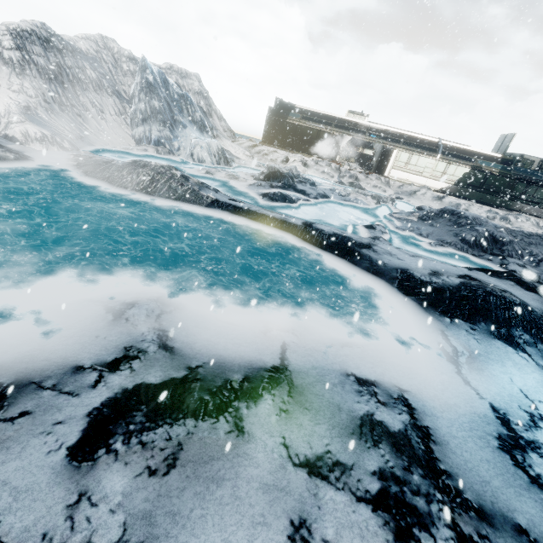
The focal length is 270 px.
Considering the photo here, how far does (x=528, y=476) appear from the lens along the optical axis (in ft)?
11.3

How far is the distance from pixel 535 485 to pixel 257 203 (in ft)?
38.7

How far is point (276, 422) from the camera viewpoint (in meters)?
3.24

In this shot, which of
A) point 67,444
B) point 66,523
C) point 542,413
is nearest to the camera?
point 66,523

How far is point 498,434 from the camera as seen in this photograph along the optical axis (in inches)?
159

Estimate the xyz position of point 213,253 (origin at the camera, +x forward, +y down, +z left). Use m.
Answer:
(7.78, -0.51, 1.66)

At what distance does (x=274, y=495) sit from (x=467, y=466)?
2588mm

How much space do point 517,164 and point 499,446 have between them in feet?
110

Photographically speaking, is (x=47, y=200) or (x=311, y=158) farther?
(x=311, y=158)

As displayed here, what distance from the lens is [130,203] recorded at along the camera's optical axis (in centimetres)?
945

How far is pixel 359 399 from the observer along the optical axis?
3.96 m

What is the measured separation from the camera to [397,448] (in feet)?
10.8

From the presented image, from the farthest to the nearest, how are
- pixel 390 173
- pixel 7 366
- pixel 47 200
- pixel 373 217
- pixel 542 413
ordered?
pixel 390 173 → pixel 373 217 → pixel 47 200 → pixel 542 413 → pixel 7 366

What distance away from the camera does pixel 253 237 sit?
30.6ft

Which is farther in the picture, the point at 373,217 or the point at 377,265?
the point at 373,217

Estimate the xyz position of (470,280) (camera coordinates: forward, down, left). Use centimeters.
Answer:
(818, 25, -597)

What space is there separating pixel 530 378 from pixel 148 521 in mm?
6908

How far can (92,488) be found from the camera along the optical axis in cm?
232

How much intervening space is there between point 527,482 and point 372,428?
6.40 feet

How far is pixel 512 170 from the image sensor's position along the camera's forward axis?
25270mm

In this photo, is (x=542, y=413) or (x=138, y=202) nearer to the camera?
(x=542, y=413)

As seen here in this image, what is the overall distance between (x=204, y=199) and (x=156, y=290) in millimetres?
5904

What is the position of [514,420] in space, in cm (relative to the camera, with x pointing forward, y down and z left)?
(432, 236, -385)
